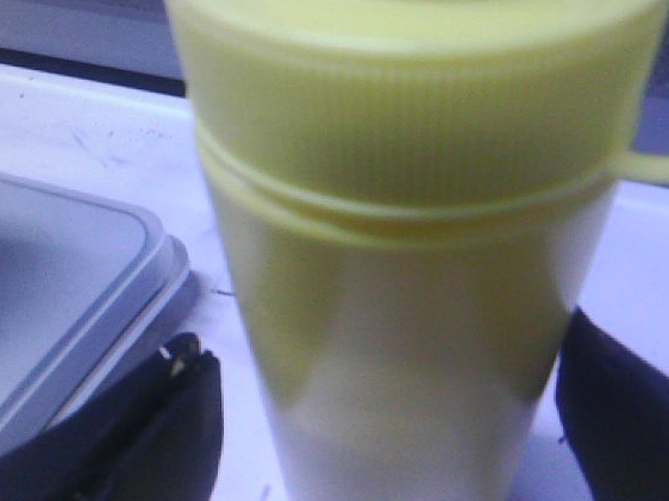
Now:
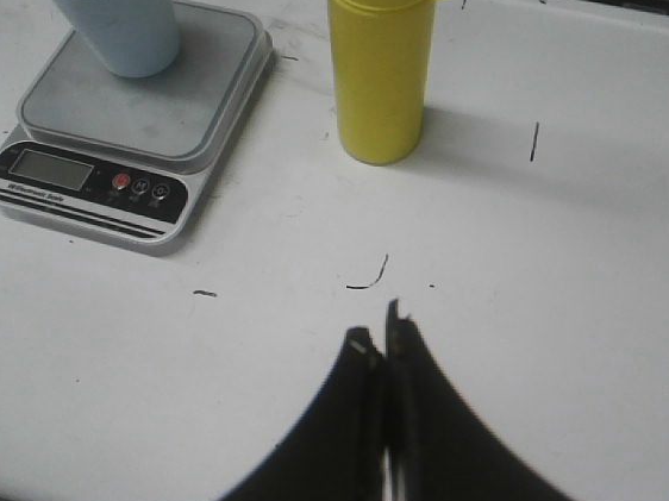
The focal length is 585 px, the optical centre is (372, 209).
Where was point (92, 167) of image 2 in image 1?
out of view
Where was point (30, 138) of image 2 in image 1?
out of view
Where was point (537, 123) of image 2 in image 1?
out of view
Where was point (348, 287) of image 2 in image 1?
out of view
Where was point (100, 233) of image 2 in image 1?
out of view
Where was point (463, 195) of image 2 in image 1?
out of view
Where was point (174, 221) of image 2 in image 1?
out of view
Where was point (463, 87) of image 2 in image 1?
hidden
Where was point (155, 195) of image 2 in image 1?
out of view
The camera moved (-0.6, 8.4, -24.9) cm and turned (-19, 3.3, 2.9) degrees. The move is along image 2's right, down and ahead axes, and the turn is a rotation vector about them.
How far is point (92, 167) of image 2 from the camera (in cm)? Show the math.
Match in image 1: out of view, so can't triangulate
Estimated depth ≈ 40.5 cm
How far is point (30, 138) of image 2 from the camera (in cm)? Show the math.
Match in image 1: out of view, so can't triangulate
Estimated depth ≈ 42.0 cm
